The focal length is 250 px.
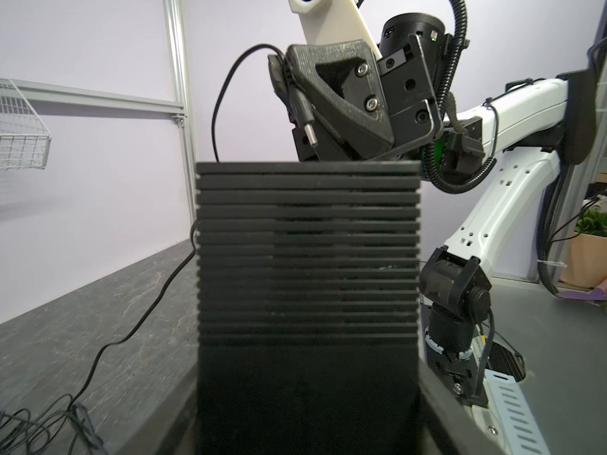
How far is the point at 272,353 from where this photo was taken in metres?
0.07

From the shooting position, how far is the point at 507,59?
1.785ft

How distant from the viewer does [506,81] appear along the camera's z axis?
554mm

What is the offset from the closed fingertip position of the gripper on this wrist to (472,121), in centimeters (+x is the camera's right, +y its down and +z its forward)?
(18.2, -15.6, 17.9)

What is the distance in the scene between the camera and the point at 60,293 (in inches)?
22.45

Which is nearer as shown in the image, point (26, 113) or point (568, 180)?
point (26, 113)

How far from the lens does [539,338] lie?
0.44 meters

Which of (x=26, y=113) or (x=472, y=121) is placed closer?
(x=472, y=121)

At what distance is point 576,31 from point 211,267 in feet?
2.62

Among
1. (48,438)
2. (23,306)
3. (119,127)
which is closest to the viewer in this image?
(48,438)

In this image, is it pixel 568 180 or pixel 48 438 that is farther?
pixel 568 180

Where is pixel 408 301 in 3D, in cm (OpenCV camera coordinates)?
(2.8, 1.8, 6.8)

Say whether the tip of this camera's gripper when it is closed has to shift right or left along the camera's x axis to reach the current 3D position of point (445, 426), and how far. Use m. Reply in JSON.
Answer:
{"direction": "right", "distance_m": 0.035}

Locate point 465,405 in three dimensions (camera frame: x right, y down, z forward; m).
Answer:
(0.046, 0.048, 0.074)

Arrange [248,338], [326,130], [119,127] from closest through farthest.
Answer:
[248,338] → [326,130] → [119,127]

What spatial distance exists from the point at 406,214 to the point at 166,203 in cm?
89.1

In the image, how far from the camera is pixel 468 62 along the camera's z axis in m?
0.57

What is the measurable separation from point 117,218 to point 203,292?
30.53 inches

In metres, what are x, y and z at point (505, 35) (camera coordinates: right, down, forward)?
(0.426, -0.380, 0.534)

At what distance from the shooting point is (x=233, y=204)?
67 millimetres

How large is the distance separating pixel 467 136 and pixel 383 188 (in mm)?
252

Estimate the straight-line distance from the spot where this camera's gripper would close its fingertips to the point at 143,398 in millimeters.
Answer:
357

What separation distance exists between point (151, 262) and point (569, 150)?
0.89 m

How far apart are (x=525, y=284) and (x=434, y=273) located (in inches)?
15.78

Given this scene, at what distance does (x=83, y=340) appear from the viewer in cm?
43.3

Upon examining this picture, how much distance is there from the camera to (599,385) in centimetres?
36.0

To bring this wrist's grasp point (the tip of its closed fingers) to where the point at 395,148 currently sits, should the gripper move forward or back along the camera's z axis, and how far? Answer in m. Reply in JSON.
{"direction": "forward", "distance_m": 0.068}
